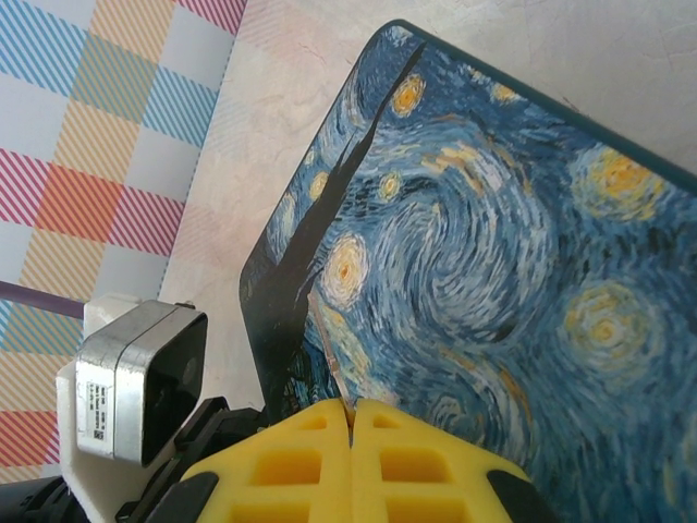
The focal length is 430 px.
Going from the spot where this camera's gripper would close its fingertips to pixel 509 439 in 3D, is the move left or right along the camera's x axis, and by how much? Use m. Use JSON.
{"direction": "right", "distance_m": 0.031}

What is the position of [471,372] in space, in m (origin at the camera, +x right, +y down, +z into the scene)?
(0.027, 0.023, 0.089)

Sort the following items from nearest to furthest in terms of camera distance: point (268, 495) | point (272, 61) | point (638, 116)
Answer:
point (268, 495) < point (638, 116) < point (272, 61)

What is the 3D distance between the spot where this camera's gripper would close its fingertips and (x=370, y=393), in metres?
0.02

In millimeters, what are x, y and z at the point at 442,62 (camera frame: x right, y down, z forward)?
(27, -54, 114)

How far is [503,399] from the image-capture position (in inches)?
3.35

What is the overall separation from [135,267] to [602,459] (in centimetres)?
66.9

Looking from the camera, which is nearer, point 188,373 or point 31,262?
point 188,373

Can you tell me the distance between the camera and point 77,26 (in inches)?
21.09

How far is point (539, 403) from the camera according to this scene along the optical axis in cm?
8.0

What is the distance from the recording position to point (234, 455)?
0.07 metres

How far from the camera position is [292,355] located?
0.474 feet

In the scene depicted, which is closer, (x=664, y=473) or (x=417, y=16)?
(x=664, y=473)

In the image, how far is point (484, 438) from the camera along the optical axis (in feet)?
0.28

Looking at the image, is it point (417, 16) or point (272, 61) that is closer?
point (417, 16)

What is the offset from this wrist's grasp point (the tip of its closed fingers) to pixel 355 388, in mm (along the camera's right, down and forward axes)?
(2, -2, 21)

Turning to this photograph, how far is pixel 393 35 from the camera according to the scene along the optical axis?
13.4 cm

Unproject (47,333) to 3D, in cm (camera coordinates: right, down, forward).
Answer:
(-41.5, 9.9, 59.4)

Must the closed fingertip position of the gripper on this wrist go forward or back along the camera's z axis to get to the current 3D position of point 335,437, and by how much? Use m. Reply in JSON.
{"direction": "back", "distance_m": 0.019}

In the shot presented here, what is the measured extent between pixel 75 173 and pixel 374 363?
0.60 metres

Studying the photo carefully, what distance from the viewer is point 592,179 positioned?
79 millimetres

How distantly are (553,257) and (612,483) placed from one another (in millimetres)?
39

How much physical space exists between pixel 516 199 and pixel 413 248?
1.09 inches

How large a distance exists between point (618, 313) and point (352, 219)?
7.7cm

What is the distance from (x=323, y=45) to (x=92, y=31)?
0.38 metres

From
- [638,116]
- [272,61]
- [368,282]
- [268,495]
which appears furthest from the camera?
[272,61]

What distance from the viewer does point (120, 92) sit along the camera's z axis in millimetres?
576
